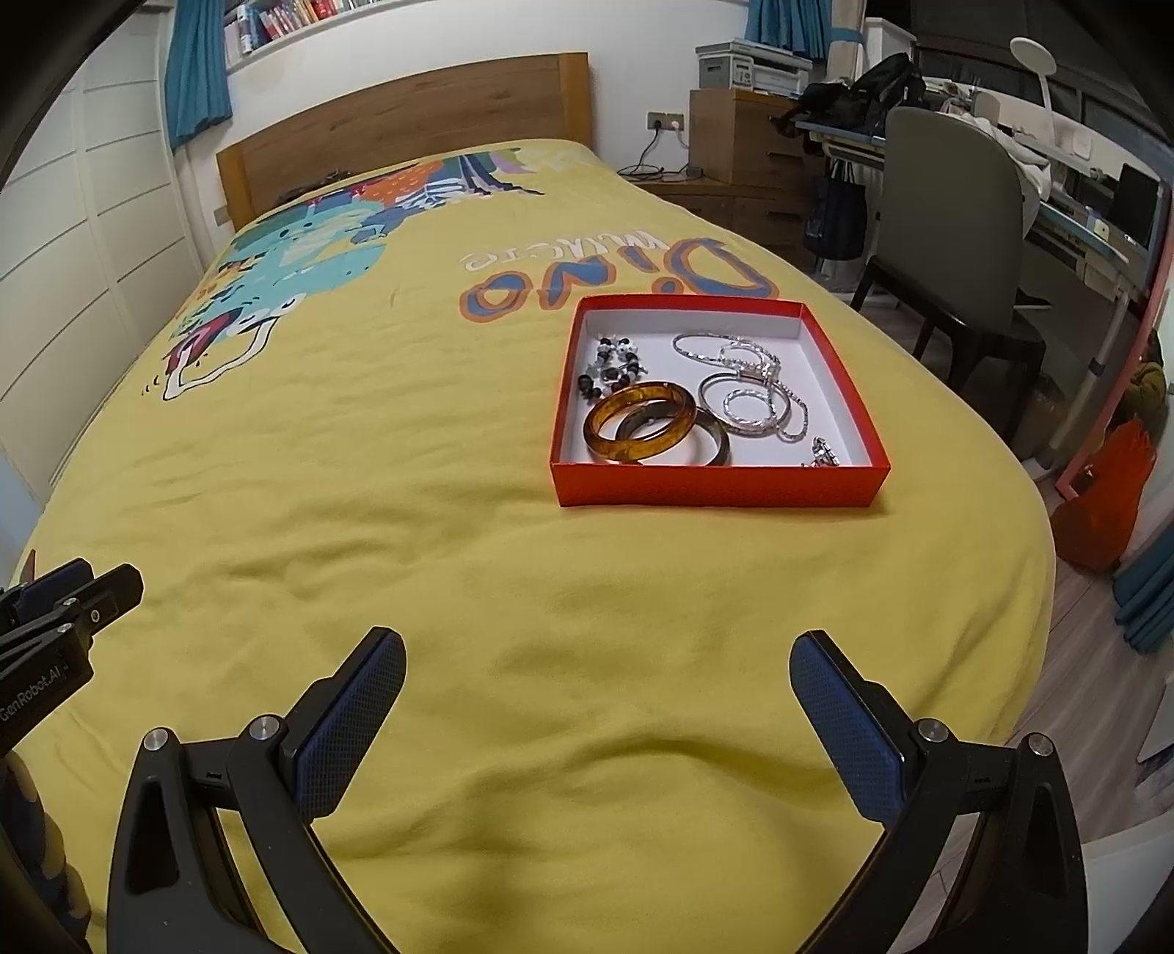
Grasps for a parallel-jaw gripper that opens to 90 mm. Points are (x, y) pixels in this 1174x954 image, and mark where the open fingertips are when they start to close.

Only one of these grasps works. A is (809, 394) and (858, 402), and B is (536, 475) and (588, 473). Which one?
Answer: A

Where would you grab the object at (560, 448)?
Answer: [[553, 386], [590, 385]]

